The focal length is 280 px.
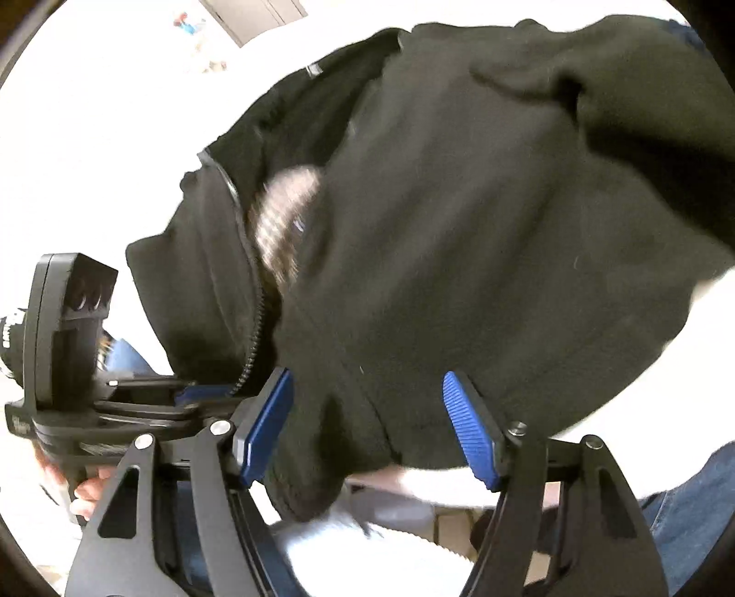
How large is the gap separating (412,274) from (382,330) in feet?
0.116

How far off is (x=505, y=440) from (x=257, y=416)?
79 millimetres

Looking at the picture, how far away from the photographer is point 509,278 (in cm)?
13.7

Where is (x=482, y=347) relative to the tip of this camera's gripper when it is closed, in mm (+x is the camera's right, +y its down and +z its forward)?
(62, -14, 11)

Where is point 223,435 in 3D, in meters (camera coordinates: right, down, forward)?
(-0.043, 0.040, 0.073)

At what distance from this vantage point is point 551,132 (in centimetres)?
12.2

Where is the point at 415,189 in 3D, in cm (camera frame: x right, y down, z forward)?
(3.1, -7.0, 15.9)

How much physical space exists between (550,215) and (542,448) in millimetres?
126

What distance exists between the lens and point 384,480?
0.156 meters

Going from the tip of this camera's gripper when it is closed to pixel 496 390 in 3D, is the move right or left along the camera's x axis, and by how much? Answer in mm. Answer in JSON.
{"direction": "right", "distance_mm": 69}

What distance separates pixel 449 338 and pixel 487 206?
0.246ft

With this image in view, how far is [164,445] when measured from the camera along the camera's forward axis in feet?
0.221

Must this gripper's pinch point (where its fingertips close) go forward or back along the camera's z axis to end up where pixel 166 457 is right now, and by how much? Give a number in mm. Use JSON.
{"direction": "back", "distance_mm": 67}

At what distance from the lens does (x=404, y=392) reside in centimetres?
15.4

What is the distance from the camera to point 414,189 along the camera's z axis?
0.159 m

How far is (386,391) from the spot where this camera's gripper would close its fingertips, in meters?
0.033

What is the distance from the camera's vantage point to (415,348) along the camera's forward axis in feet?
0.505

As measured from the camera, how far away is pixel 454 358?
0.481 ft

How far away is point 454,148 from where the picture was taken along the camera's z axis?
0.151 m

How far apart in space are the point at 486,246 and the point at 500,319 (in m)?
0.039

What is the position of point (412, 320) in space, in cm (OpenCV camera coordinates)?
(2.7, 0.8, 15.4)

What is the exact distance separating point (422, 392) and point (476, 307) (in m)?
0.055
